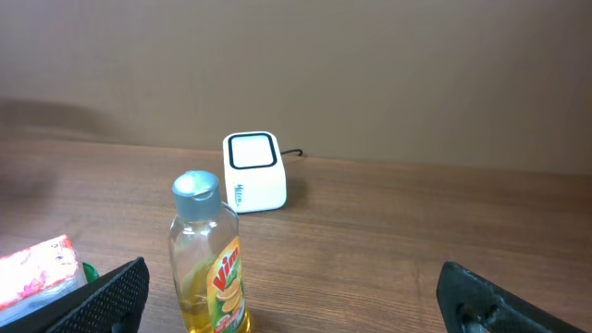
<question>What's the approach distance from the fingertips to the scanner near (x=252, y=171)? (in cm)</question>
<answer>I'd say 32.8 cm.</answer>
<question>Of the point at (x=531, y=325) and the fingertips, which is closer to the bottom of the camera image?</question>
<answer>The point at (x=531, y=325) is nearer the bottom of the camera image than the fingertips.</answer>
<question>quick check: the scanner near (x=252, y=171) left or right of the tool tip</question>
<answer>Left, that's it.</answer>
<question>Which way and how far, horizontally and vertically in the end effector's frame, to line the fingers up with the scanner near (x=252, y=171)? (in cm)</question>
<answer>Go 6.3 cm to the left and 12.1 cm down.</answer>
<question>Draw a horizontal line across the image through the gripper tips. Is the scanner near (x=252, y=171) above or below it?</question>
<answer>The scanner near (x=252, y=171) appears above the gripper tips in the image.</answer>
